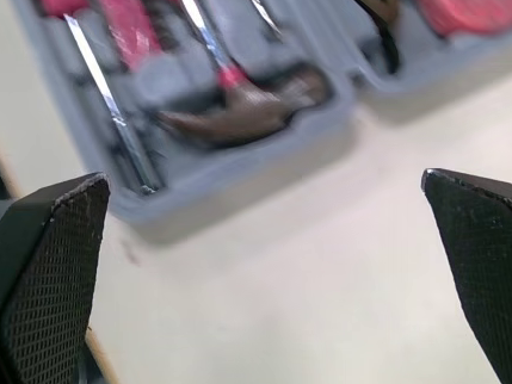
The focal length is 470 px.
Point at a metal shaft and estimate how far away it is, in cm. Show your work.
Pixel: (149, 179)
Opposite edges: (67, 16), (155, 191)
Apparent size = sqrt((155 - 67)**2 + (191 - 16)**2) = 196 px
Actual size ~ 8.9 cm
Distance from the camera = focal length * actual size / apparent size = 470 * 8.9 / 196 = 21.3 cm
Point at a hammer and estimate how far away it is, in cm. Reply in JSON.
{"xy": [256, 113], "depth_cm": 20.2}
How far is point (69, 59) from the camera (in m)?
0.207
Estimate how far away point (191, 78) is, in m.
0.206
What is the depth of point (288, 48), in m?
0.216
